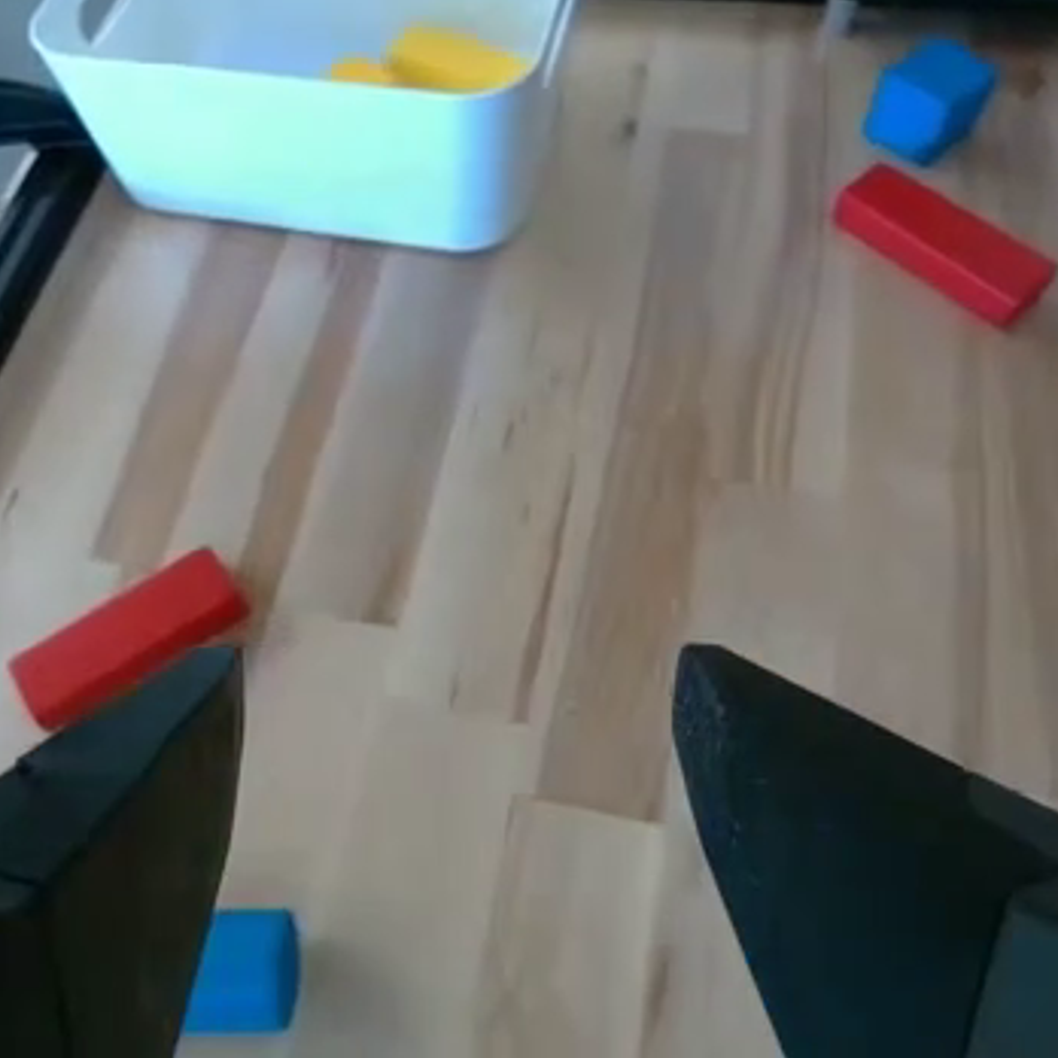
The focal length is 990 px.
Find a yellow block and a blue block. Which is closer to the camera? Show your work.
Yellow block: pixel (445, 59), depth: about 42.4 cm
Blue block: pixel (937, 86), depth: about 37.1 cm
Depths: 37.1 < 42.4
Answer: blue block
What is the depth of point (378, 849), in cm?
28.6
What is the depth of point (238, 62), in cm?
45.9
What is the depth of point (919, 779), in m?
0.074
